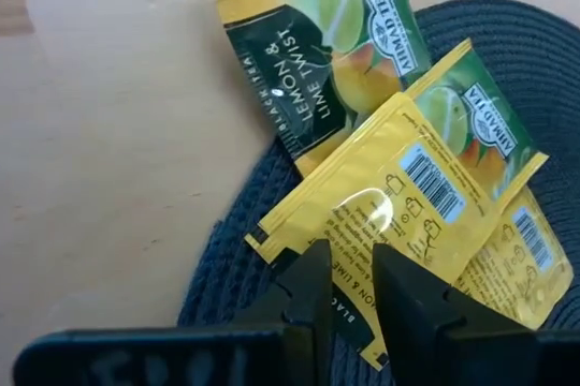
Query: How long is a straight line from the fingertips to the top yellow packet at [409, 183]?
Result: 3.1 cm
